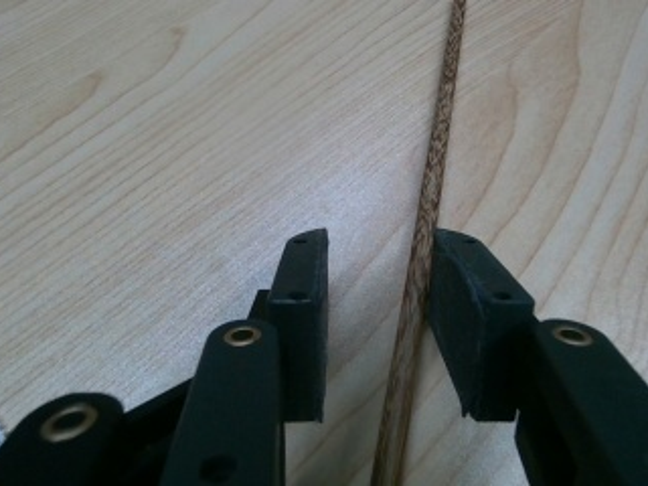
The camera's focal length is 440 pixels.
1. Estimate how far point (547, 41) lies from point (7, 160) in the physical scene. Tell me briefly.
Roughly 18 cm.
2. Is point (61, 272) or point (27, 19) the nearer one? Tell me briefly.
point (61, 272)
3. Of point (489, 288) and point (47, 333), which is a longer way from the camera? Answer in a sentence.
Point (47, 333) is further away.
